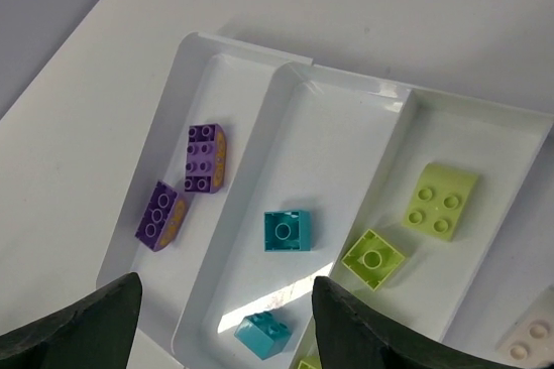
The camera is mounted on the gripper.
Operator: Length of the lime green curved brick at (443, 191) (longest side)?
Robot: Best guess, 0.046 meters.
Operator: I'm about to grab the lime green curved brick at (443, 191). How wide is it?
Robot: I'd say 0.030 meters.
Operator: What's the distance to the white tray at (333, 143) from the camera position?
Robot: Estimated at 0.310 meters.
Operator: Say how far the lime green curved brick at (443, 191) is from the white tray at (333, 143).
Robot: Roughly 0.093 meters.
